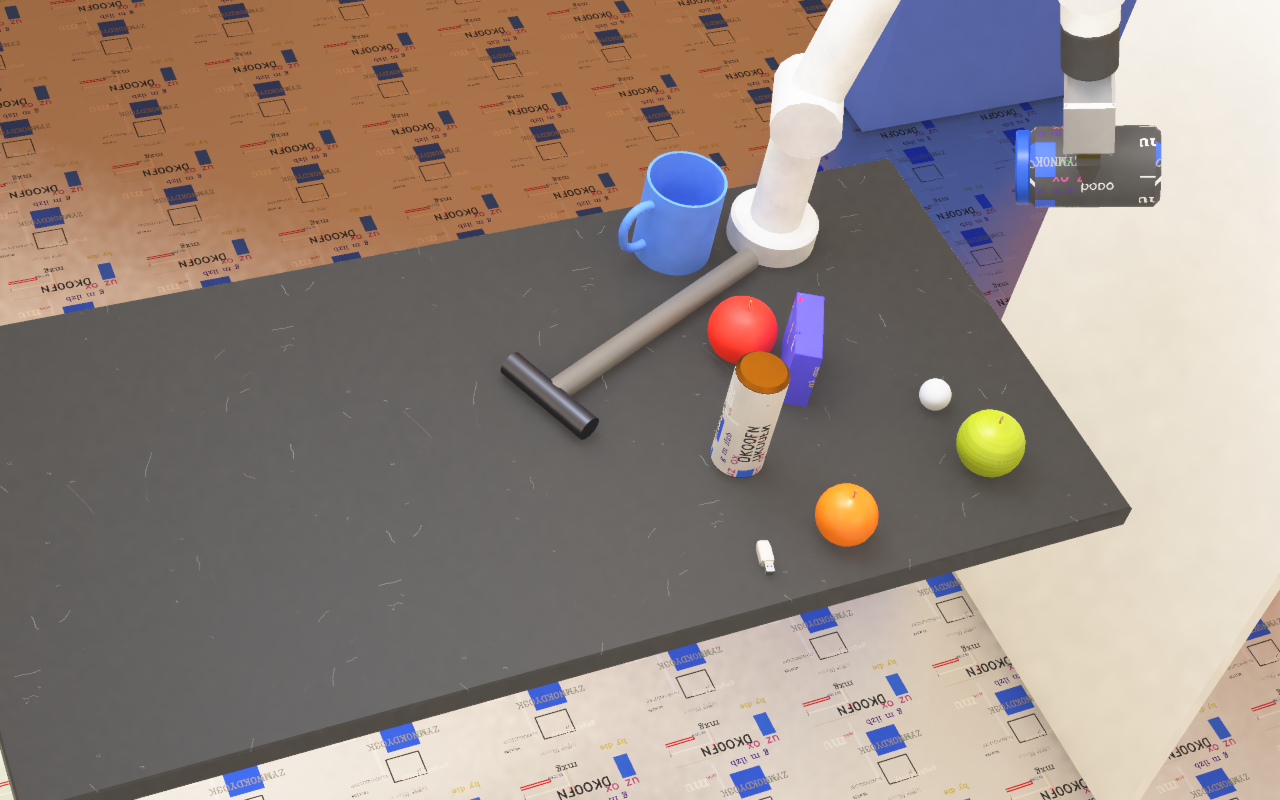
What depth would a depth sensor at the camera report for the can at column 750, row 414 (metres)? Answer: about 1.96 m
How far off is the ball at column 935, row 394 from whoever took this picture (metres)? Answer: about 2.11 m
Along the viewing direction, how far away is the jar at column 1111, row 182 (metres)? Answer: about 2.10 m
